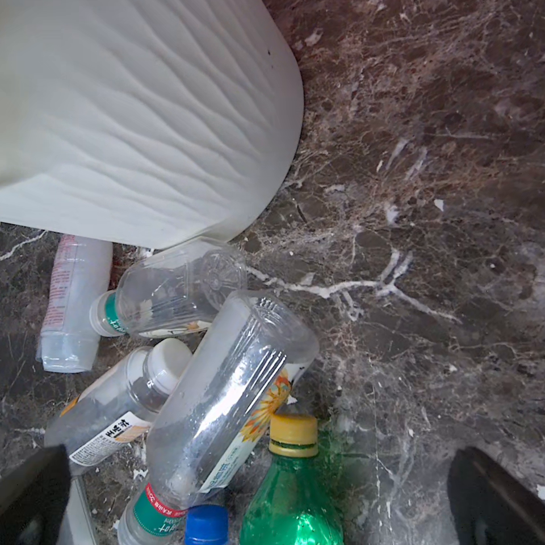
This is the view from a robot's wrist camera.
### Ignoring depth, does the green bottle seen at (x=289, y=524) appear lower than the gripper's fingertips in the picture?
yes

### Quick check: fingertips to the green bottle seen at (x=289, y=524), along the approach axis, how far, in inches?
approximately 2.6 in

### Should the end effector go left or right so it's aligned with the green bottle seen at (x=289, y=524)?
right

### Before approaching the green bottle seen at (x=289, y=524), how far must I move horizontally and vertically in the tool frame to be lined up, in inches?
right: 0.7 in, down: 5.5 in

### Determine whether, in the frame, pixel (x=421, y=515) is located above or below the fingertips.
below

